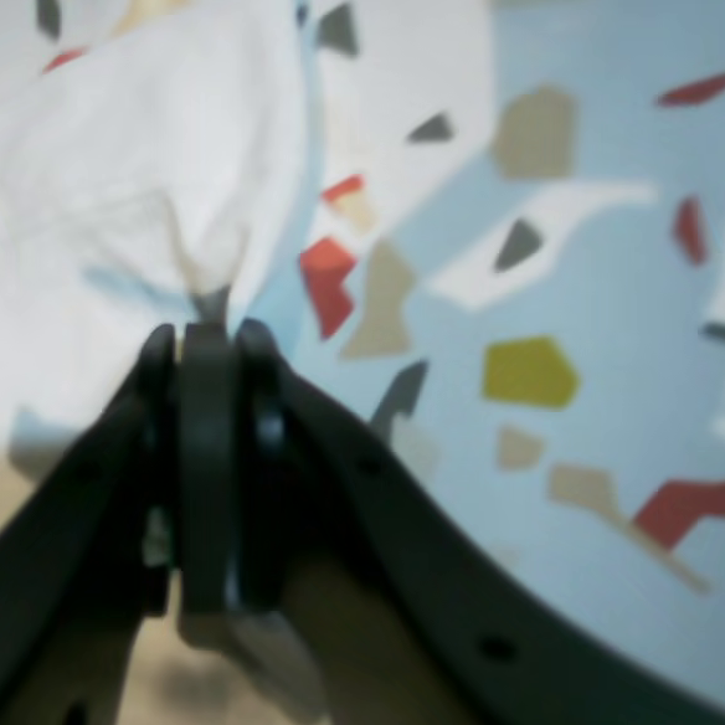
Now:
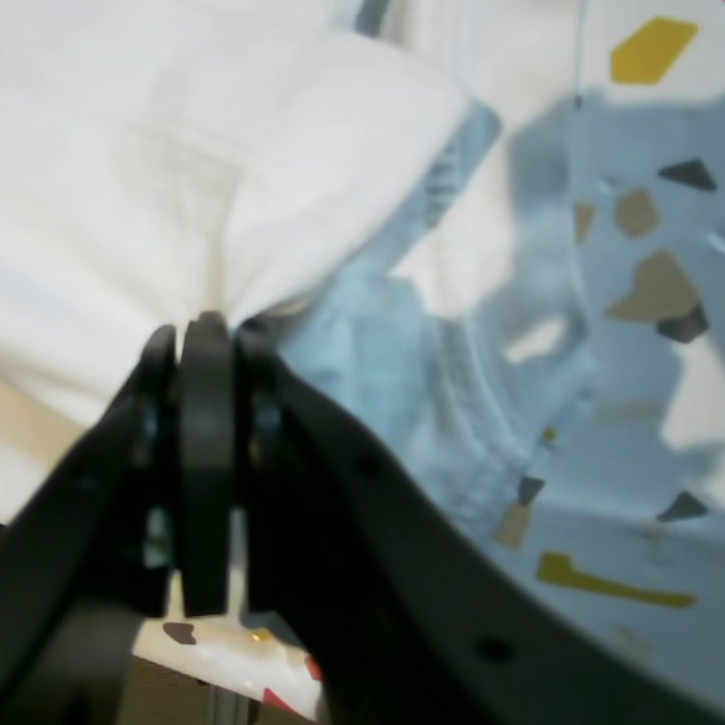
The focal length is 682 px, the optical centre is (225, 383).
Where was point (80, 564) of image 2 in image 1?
on the gripper
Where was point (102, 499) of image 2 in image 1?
on the gripper
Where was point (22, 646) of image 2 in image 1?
on the gripper
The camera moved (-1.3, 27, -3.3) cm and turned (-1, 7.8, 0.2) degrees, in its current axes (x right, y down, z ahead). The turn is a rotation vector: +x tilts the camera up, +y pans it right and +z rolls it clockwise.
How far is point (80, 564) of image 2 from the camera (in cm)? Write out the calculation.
In image 1: it moves with the camera, so can't triangulate
Depth by eye ≈ 6.8 cm
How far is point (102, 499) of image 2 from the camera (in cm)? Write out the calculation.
In image 1: it moves with the camera, so can't triangulate
Depth by eye ≈ 7.7 cm
